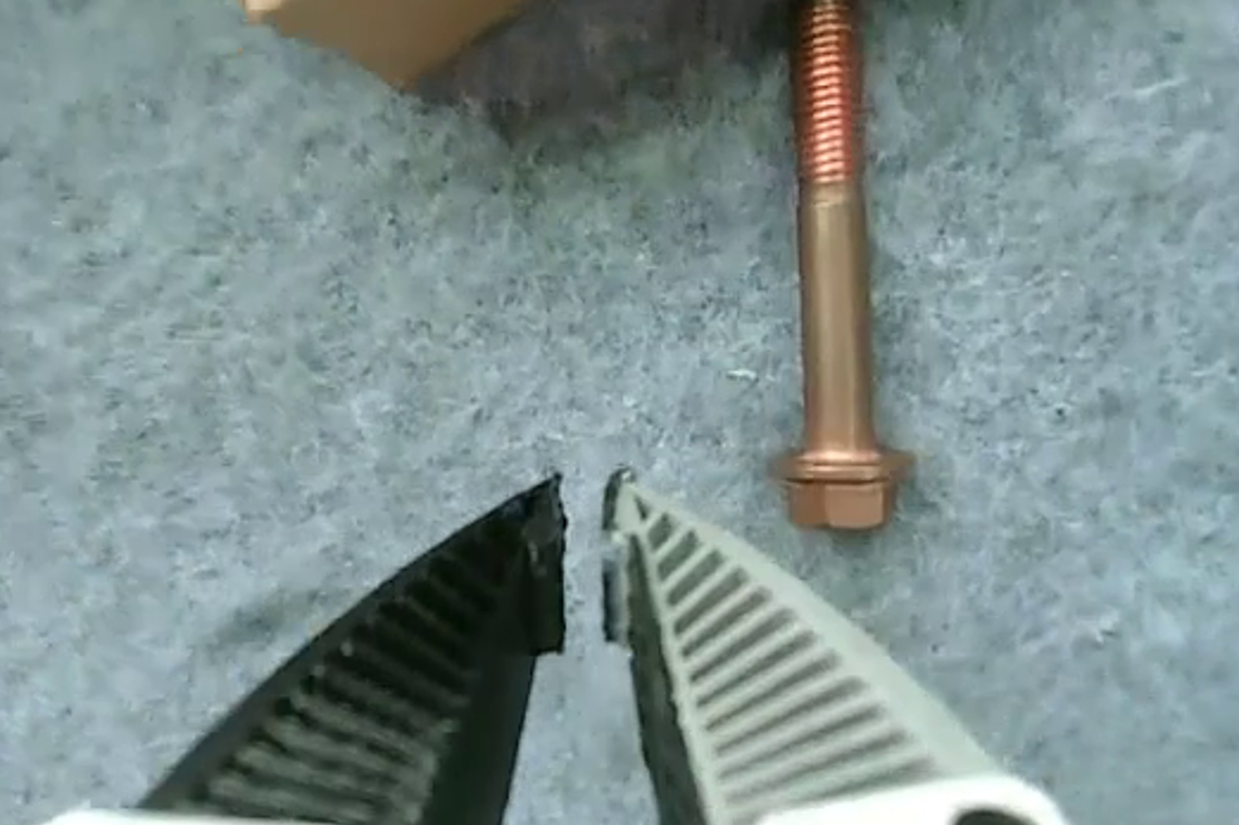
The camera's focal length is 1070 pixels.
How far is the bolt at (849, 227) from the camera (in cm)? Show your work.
Actual span: about 7.4 cm
Opposite edges: (841, 529), (856, 15)
Span in pixels = sqrt((856 - 841)^2 + (529 - 15)^2) = 514 px
Distance = focal length * actual span / span in pixels = 1070 * 7.4 / 514 = 15.4 cm
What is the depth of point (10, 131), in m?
0.174
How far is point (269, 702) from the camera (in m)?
0.092
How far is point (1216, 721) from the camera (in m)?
0.155
